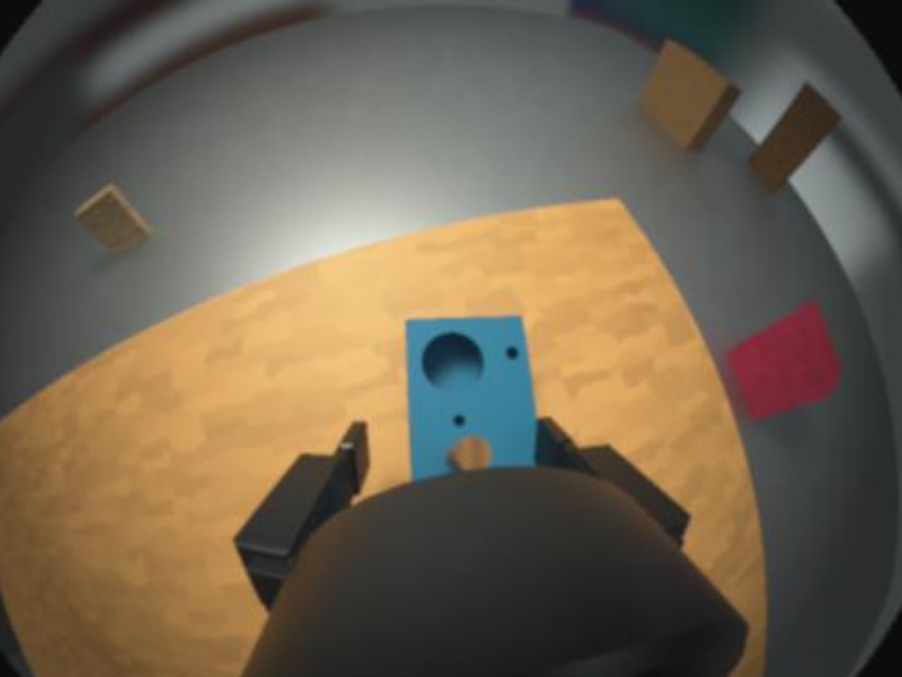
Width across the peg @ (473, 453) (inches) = 0.5
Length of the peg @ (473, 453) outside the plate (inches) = 2.3
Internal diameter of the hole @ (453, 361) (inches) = 1.4
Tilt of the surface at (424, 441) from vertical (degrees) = 90
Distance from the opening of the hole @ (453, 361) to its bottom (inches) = 0.8
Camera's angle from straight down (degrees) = 22
